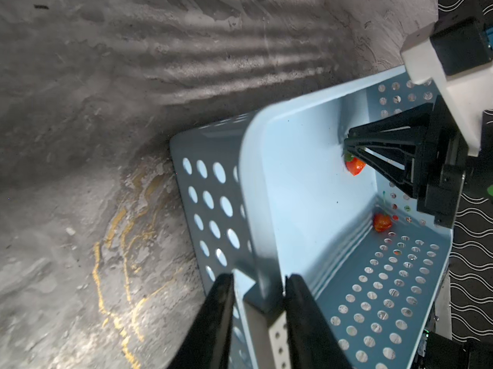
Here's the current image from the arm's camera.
distance from fingertips to the loose strawberry near (381, 222) = 11.3 inches
